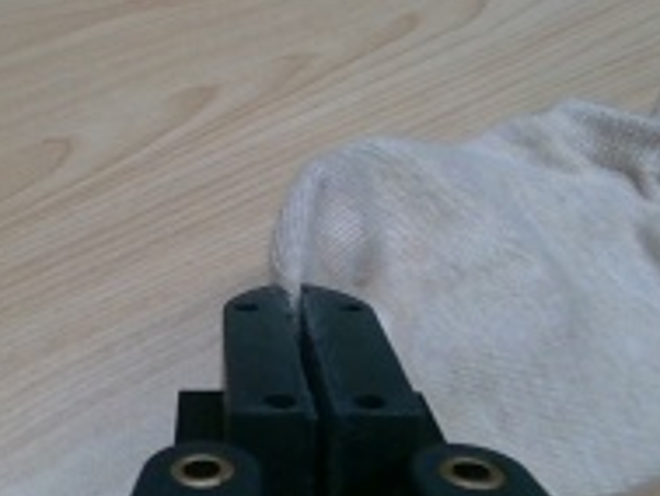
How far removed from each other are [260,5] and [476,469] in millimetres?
233

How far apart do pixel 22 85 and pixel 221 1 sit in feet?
0.266

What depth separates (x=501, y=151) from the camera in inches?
6.87

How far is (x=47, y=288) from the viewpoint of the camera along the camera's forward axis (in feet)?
0.593

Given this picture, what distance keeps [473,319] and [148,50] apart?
168mm

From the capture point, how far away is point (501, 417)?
0.376 ft

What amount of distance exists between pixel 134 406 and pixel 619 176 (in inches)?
4.60

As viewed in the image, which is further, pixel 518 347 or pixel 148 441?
pixel 148 441

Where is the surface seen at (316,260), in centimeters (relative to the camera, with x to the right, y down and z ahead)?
(-0.3, 0.2, 13.4)

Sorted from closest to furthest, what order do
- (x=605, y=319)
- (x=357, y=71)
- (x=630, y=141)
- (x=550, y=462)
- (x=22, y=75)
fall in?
(x=550, y=462) → (x=605, y=319) → (x=630, y=141) → (x=22, y=75) → (x=357, y=71)

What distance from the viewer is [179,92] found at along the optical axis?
0.783 feet

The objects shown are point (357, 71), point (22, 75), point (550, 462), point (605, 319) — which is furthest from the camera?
point (357, 71)

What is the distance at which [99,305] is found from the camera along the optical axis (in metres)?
0.179

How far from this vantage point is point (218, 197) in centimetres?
21.0

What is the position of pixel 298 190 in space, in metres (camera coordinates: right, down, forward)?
(-0.006, -0.010, 0.141)

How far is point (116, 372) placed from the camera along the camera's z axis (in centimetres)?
16.8

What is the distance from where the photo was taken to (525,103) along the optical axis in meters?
0.256

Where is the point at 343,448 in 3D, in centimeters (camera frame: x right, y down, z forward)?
(0.1, 2.1, 7.8)

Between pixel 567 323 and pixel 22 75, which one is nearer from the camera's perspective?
pixel 567 323

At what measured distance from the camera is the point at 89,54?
245 mm

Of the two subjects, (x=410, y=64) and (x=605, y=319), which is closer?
(x=605, y=319)

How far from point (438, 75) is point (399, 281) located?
0.143 meters

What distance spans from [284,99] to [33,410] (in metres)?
0.128
